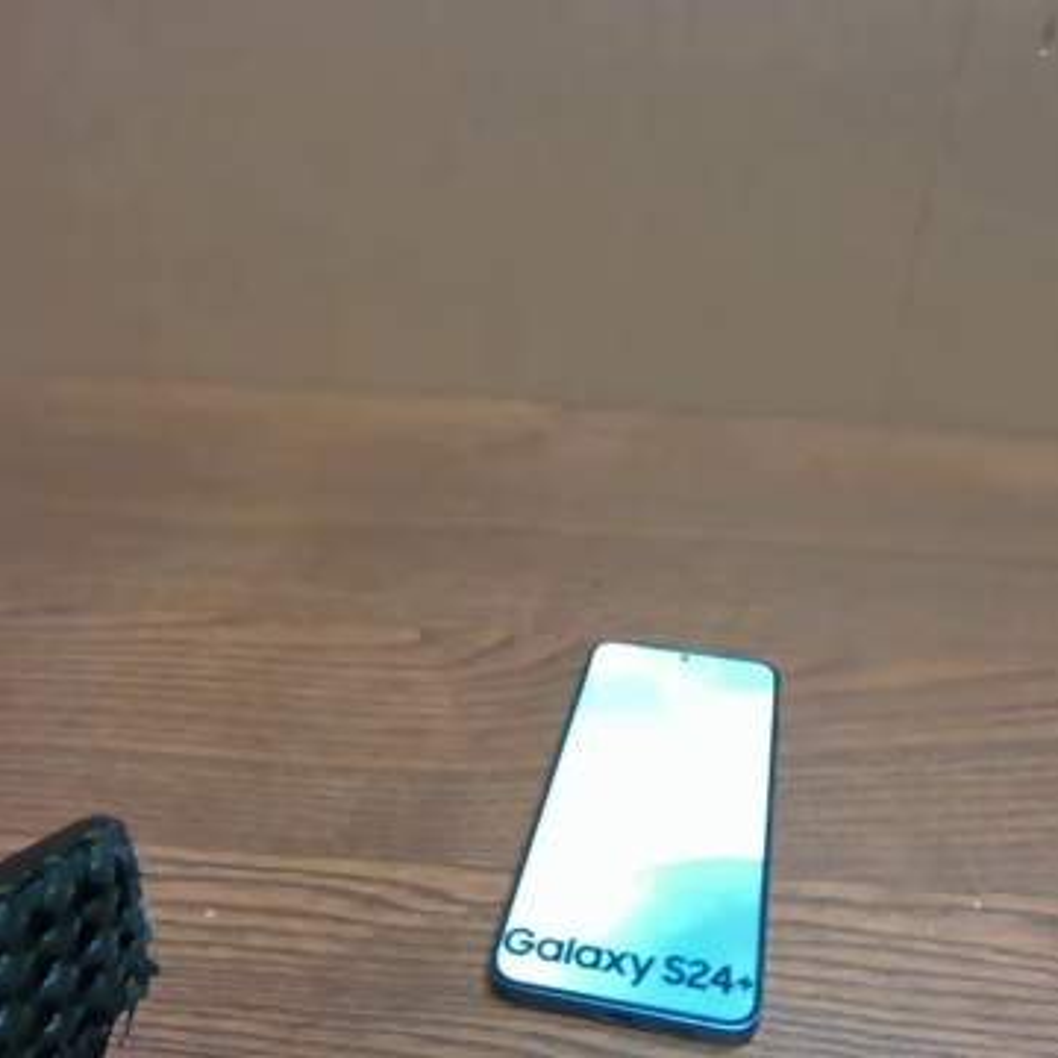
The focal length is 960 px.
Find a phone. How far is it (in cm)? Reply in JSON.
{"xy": [630, 936], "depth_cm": 27.1}
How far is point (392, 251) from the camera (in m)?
0.573
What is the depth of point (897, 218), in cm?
55.6
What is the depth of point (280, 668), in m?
0.377
